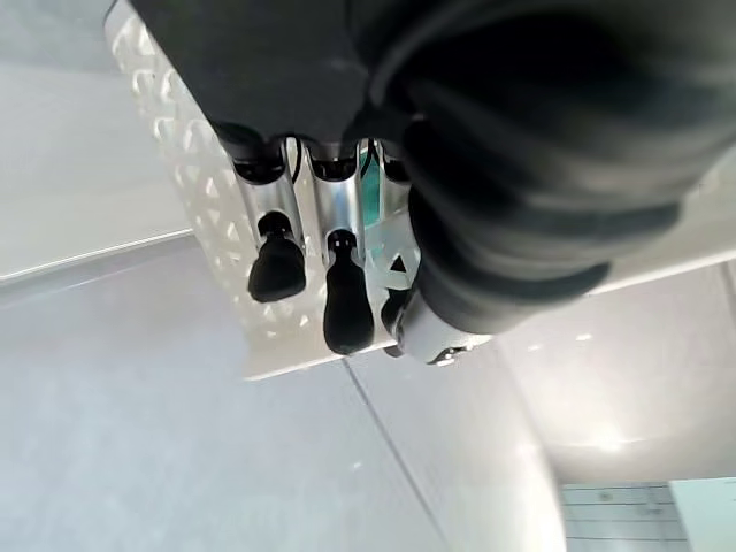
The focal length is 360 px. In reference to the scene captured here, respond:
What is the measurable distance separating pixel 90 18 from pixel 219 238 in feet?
0.32

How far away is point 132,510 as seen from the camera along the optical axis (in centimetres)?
36.4

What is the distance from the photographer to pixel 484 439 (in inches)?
41.56

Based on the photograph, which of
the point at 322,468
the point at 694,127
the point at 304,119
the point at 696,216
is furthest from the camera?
the point at 322,468

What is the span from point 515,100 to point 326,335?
8.6 centimetres

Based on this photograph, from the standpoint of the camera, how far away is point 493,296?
79mm

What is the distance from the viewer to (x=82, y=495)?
334mm

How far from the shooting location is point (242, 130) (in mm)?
82

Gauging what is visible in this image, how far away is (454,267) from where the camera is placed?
0.07 metres

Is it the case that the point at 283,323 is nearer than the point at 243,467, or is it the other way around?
the point at 283,323

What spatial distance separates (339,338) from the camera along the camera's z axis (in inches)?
4.45

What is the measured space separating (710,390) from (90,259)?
139.4cm

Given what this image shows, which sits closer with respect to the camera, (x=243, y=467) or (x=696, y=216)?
(x=696, y=216)

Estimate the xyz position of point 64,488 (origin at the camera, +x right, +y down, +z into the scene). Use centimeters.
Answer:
(-28.2, 17.4, 32.4)

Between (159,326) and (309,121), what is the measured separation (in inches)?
16.50

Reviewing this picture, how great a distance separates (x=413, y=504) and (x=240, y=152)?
80.8cm

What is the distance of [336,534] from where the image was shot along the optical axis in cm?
57.4

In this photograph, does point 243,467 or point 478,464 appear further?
point 478,464

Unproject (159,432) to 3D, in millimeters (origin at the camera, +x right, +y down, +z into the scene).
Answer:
(-237, 149, 394)

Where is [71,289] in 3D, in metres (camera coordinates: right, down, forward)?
(-0.299, -0.007, 0.354)

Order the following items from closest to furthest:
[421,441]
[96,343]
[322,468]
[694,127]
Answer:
[694,127], [96,343], [322,468], [421,441]

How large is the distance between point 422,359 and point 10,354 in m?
0.38

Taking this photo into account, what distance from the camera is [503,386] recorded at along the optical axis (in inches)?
47.15
